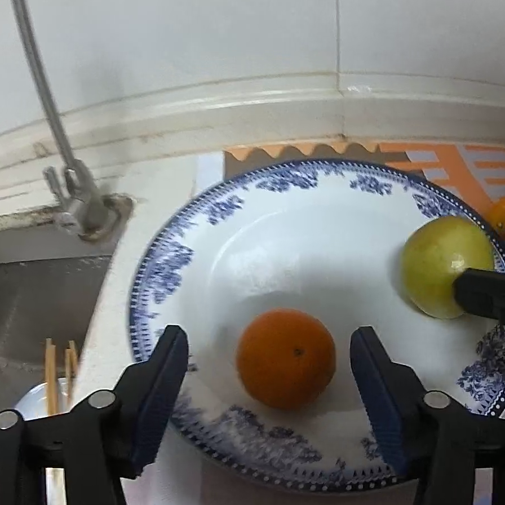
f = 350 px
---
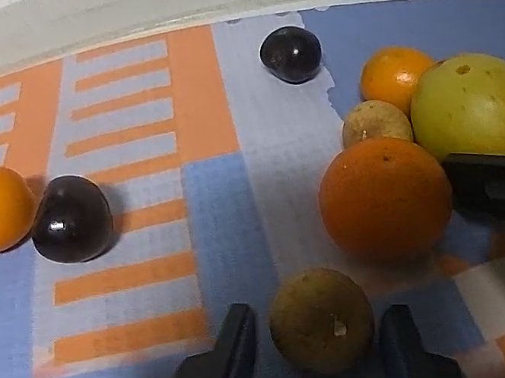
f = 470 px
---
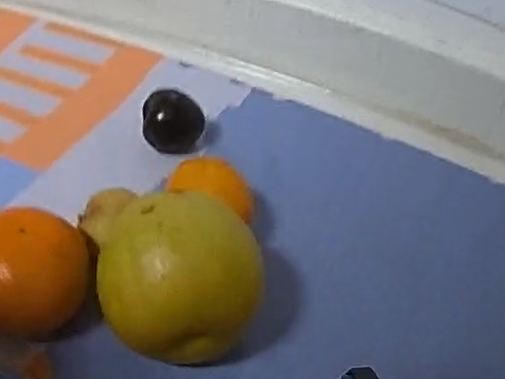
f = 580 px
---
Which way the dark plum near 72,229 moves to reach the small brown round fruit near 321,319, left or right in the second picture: right.
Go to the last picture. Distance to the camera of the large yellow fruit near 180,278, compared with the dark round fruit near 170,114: closer.
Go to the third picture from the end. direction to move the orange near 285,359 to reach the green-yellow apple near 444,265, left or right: right
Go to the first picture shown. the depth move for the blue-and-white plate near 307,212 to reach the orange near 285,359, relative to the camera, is closer
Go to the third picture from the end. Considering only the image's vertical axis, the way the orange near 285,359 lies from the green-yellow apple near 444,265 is down.
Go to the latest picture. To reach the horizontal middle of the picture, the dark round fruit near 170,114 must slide right.
